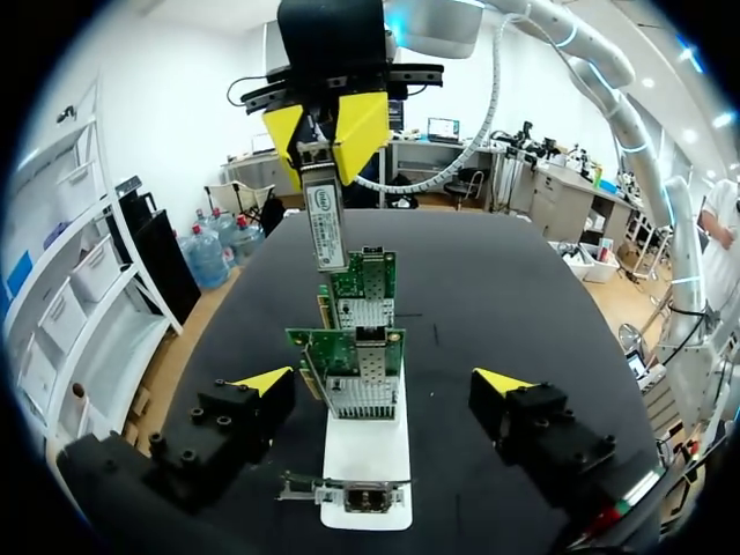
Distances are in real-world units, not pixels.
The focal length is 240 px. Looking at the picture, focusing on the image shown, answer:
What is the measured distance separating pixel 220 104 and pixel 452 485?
3.09 metres

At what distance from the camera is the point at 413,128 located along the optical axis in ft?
7.32

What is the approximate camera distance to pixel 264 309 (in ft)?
1.14

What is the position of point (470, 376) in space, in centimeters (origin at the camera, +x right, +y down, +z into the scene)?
(10.5, 11.1, 26.0)

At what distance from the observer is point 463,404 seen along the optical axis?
232 millimetres

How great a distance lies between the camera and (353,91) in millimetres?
111

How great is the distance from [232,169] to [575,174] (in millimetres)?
3755

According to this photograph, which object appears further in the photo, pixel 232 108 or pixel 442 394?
pixel 232 108

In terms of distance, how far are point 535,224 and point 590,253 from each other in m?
0.59

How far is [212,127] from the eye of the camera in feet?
5.35

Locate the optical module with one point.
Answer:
[327, 214]

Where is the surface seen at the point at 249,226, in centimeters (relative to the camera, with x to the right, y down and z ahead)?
(-88.5, -38.0, 142.5)

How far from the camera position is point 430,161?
8.224 ft

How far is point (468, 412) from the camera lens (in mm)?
224

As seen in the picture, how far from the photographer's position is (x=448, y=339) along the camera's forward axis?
0.994 ft

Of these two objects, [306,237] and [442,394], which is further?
[306,237]

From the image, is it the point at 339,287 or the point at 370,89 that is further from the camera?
the point at 339,287

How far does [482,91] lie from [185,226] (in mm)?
3368
